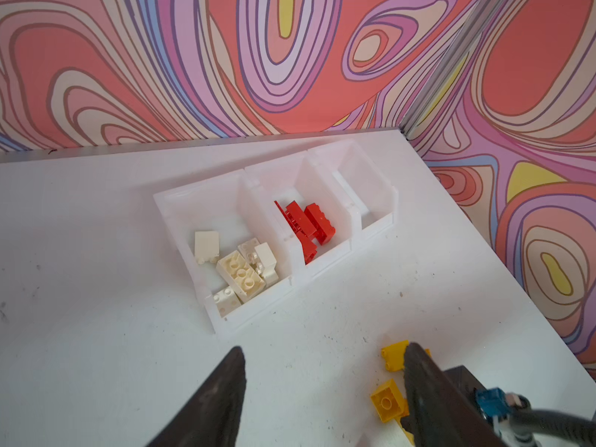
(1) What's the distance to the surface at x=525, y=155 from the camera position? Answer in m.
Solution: 0.516
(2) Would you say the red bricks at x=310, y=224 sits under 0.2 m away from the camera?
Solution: No
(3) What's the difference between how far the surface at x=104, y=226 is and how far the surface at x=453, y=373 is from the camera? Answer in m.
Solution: 0.191
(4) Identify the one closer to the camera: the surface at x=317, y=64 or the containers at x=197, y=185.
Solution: containers at x=197, y=185
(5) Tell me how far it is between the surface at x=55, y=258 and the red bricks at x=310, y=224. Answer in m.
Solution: 0.328
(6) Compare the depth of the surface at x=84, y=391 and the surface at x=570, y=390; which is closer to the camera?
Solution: surface at x=84, y=391
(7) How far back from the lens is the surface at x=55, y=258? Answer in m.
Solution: 0.338
